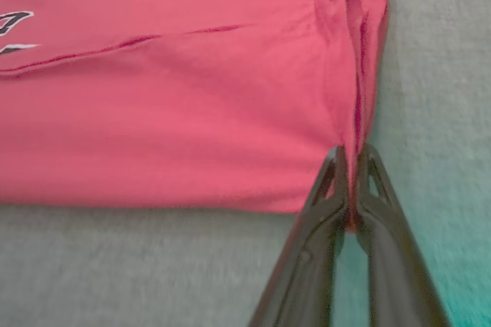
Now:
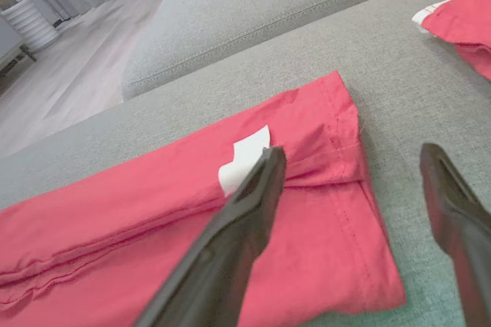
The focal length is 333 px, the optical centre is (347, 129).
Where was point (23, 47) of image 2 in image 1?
out of view
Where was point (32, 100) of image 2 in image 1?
out of view
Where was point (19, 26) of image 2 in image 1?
out of view
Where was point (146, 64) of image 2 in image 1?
out of view
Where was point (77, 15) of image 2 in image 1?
out of view
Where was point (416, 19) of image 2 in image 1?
out of view
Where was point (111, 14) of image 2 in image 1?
out of view
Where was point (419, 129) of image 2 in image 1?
out of view
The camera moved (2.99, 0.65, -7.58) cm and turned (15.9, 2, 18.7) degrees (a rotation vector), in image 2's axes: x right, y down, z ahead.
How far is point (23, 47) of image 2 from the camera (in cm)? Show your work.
In image 1: out of view, so can't triangulate
Depth ≈ 238.2 cm
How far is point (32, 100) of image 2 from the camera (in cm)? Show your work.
In image 1: out of view, so can't triangulate
Depth ≈ 177.0 cm
